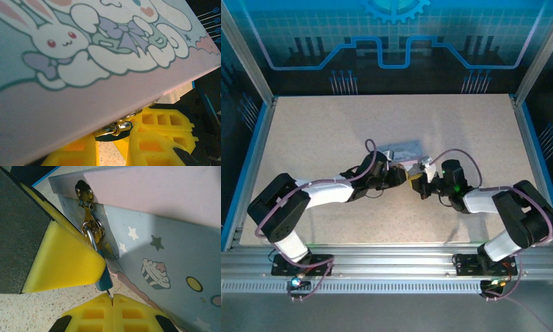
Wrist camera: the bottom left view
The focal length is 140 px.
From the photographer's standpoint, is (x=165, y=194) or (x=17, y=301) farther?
(x=17, y=301)

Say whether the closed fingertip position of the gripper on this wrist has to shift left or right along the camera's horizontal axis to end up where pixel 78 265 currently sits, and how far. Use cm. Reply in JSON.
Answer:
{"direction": "left", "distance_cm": 1.8}

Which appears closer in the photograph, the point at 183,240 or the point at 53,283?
the point at 183,240

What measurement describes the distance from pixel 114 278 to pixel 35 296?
0.427 feet

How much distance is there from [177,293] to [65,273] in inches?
1.96

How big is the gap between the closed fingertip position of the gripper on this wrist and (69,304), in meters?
0.108

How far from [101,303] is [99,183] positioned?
0.206 ft

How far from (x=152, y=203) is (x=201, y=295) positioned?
0.111 ft

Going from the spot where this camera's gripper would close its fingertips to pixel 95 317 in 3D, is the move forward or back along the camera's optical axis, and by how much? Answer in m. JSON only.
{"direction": "back", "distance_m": 0.019}

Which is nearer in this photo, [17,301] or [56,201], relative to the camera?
[17,301]

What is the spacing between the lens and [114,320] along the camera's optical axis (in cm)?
6.0

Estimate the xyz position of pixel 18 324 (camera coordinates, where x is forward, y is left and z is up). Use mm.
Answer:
(191, 132, -106)

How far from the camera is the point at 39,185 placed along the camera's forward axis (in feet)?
1.703

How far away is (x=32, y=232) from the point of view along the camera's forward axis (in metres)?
0.055

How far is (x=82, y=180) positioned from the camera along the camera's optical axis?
0.075 metres

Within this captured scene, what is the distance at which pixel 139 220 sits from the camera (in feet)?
0.170

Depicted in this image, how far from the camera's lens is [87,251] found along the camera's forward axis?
7.0 cm

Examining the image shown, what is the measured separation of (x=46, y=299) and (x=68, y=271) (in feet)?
0.538

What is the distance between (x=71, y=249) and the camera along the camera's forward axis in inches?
2.50

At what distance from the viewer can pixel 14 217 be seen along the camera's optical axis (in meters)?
0.054

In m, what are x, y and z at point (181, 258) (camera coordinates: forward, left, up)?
(0.044, -0.023, -0.003)

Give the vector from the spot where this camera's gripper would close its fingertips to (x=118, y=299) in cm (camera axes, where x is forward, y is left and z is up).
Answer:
(-1.2, -0.3, 0.5)

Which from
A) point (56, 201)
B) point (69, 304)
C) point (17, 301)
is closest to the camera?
point (69, 304)

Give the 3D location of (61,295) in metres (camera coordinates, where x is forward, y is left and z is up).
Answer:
(0.191, 0.071, -0.064)

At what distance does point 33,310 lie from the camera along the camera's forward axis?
19.5cm

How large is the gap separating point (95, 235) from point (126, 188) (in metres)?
0.044

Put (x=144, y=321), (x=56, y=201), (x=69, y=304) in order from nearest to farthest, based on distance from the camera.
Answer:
(x=144, y=321)
(x=69, y=304)
(x=56, y=201)
